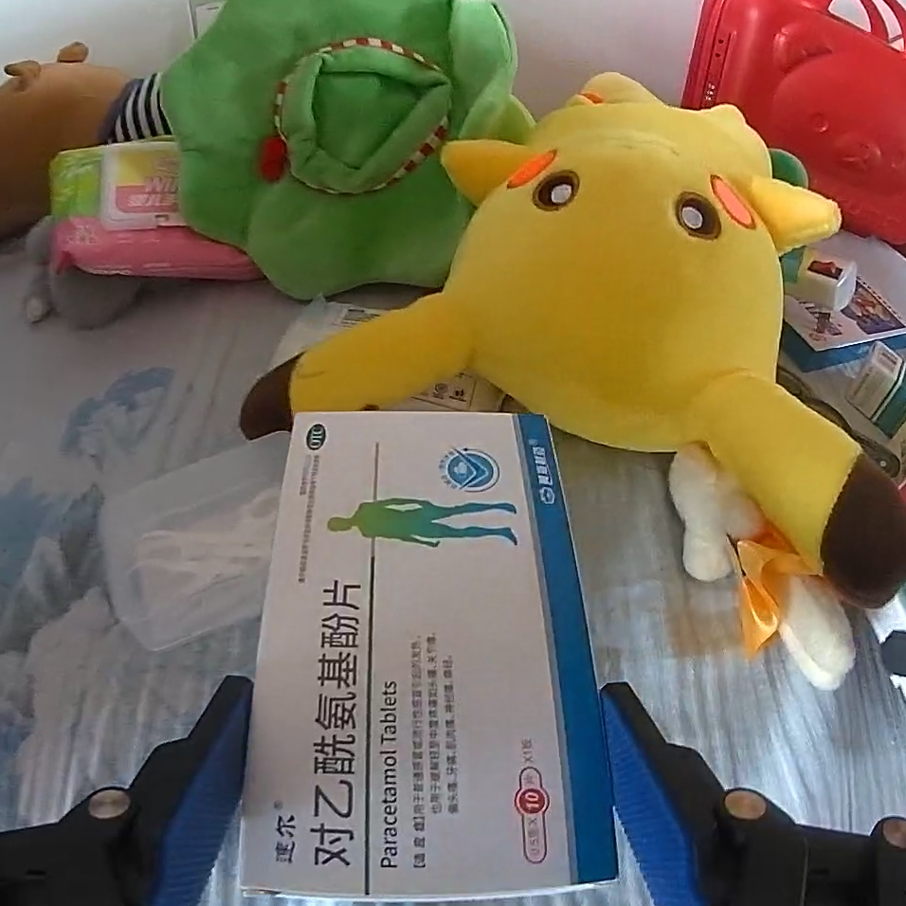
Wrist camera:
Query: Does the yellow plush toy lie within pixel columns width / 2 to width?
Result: Yes.
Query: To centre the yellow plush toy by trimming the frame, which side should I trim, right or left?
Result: Left.
